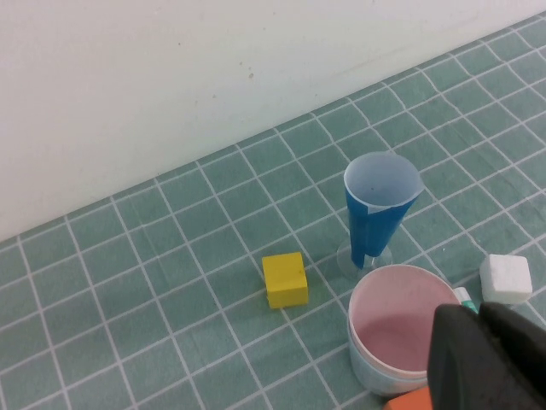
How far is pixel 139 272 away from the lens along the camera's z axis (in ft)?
1.67

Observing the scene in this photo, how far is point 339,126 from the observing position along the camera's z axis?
60.9 centimetres

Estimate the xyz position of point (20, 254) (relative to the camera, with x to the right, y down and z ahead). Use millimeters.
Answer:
(-256, 43, 524)

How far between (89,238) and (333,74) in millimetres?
326

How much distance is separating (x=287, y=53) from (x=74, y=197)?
26.7 centimetres

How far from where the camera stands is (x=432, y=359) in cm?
11.6

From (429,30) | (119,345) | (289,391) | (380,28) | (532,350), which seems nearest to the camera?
(532,350)

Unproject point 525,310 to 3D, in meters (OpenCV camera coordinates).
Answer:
(0.224, 0.089, 0.469)

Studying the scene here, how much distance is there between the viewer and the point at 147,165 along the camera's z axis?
1.835 ft

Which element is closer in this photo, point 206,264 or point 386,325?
point 386,325

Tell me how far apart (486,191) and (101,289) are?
0.40 metres

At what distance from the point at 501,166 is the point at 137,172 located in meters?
0.39

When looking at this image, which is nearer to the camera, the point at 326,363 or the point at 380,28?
the point at 326,363

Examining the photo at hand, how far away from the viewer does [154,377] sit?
0.45 m

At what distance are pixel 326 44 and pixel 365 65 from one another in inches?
3.04

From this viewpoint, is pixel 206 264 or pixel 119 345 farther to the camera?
pixel 206 264

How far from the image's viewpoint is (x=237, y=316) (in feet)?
1.56

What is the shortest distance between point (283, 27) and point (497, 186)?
27.6cm

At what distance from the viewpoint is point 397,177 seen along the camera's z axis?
413mm

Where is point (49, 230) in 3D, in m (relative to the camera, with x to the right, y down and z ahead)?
(-0.234, 0.020, 0.540)

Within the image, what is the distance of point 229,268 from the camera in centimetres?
50.5

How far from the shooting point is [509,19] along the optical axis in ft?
2.29

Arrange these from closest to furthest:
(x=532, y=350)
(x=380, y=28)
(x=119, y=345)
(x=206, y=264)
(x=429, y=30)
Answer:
(x=532, y=350) → (x=119, y=345) → (x=206, y=264) → (x=380, y=28) → (x=429, y=30)
